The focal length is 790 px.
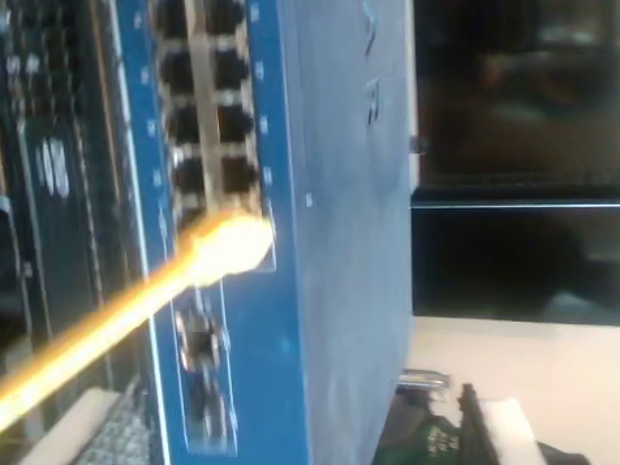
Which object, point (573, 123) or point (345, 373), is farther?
point (573, 123)

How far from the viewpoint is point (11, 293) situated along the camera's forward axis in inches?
8.69

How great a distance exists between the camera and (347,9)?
0.862 feet

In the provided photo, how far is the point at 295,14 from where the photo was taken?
0.20 m

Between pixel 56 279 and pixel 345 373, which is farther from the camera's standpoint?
pixel 345 373

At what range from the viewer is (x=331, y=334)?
0.25 meters

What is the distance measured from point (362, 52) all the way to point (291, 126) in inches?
3.73

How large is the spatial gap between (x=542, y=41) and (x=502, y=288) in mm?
934

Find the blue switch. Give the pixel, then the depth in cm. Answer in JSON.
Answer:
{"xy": [335, 176], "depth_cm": 24.9}

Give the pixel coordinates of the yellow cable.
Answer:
[63, 360]

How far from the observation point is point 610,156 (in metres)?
2.85

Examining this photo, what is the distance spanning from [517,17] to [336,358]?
2.75 m

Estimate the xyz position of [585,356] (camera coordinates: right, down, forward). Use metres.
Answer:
(1.219, 0.548, 3.570)

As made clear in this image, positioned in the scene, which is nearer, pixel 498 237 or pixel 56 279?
pixel 56 279

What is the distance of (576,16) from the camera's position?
9.053 ft

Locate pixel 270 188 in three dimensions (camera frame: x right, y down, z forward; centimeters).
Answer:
(-1.0, -1.2, 20.7)

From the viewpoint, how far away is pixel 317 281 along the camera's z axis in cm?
23.0

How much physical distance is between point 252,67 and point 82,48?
0.139 ft

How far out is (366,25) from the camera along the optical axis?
294 millimetres
